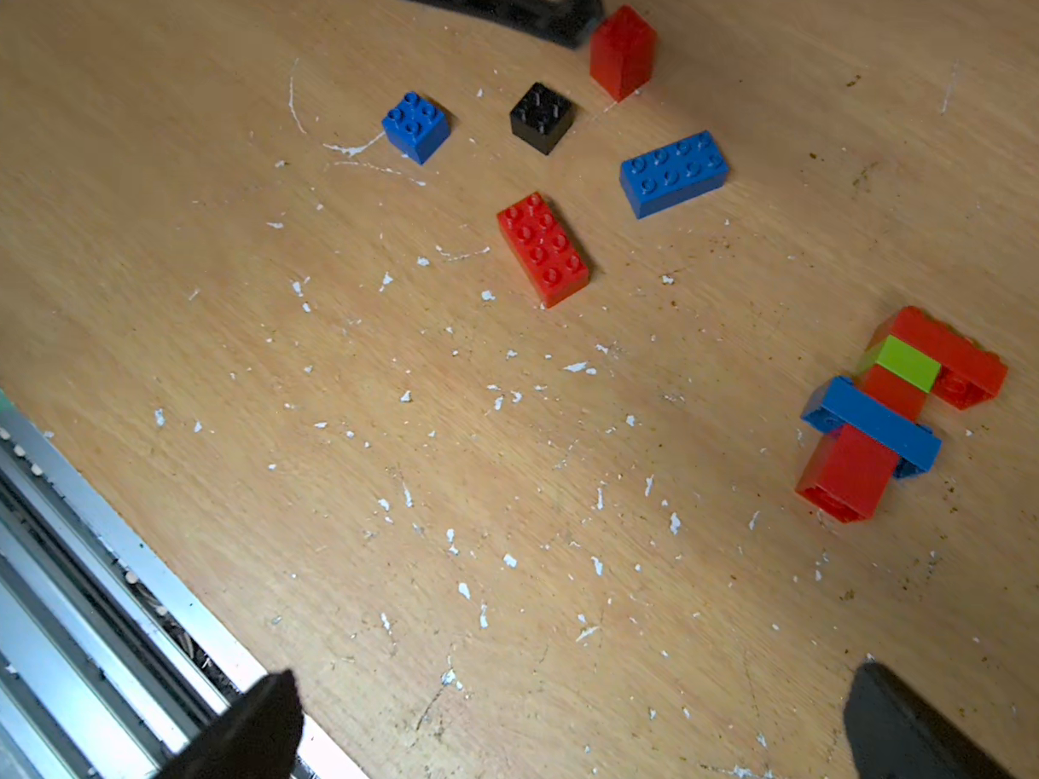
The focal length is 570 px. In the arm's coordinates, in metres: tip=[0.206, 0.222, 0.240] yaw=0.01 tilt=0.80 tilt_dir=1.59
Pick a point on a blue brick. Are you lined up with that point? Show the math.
Blue brick: at (682, 170)
Going straight down, the gripper lands at: (566, 622)
Offset right in the image ≈ 0.074 m
Offset up in the image ≈ 0.255 m
Image right, in the arm's axes = (cos(yaw), sin(yaw)) = (cos(0.01), sin(0.01)) = (1.000, 0.010)
Image up, in the arm's axes = (-sin(yaw), cos(yaw)) = (-0.010, 1.000)
Move = offset right × image right + offset up × image up = 0.074 × (1.000, 0.010) + 0.255 × (-0.010, 1.000) = (0.071, 0.256) m
Goal = tip + move = (0.206, 0.222) + (0.071, 0.256) = (0.277, 0.478) m
Distance to move = √(0.071² + 0.256²) = 0.266 m
Lined up (within 0.02 m)? 0.266 ≥ 0.02, so no
